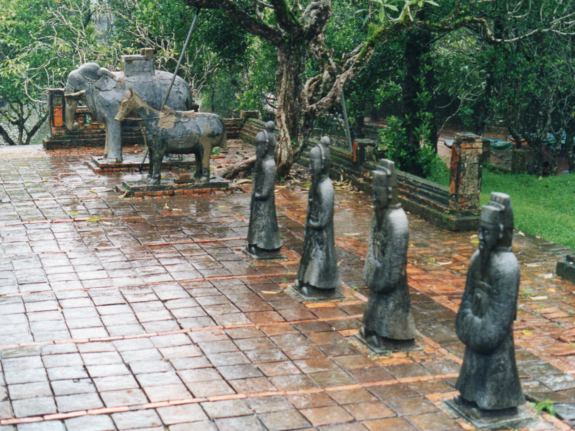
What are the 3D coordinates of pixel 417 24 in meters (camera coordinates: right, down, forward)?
(2.24, -3.30, 12.57)

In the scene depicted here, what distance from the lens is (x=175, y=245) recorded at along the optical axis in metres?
9.91

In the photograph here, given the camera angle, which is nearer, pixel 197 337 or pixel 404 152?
pixel 197 337

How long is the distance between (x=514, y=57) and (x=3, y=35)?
15.3 m

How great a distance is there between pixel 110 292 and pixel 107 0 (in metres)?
17.1

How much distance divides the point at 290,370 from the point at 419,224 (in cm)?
571

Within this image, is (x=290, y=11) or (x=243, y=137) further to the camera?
(x=243, y=137)

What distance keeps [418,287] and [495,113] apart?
1012 cm

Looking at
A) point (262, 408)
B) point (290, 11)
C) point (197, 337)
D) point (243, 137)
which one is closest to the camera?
point (262, 408)

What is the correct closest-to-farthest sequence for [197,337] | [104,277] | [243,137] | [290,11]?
[197,337], [104,277], [290,11], [243,137]

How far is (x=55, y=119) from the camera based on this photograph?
1729cm

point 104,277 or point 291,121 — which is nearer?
point 104,277

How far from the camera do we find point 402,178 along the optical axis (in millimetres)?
12649

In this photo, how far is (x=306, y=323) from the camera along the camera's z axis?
7342 mm

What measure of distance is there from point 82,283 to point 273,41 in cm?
678

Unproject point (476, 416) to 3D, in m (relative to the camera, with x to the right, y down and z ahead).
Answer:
(1.43, 1.52, 5.47)

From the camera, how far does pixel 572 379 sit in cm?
627

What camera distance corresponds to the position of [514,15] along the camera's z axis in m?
13.6

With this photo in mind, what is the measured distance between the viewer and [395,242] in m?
6.45

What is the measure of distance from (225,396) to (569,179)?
13.0 m

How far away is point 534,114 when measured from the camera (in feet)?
68.3

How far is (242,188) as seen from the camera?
535 inches

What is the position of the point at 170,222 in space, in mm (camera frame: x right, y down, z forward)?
(-1776, 106, 11084)
